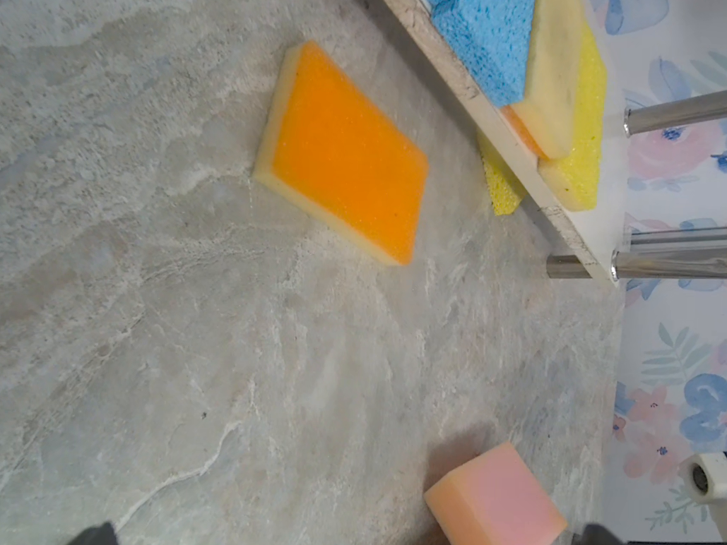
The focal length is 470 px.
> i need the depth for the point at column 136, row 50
19 centimeters
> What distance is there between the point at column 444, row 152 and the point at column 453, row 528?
25 centimeters
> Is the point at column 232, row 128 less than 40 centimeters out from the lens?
yes
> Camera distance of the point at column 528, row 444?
49 centimeters
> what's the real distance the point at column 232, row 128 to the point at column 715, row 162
75 centimeters
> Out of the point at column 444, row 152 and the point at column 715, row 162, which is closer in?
the point at column 444, row 152
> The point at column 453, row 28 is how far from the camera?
24 centimeters
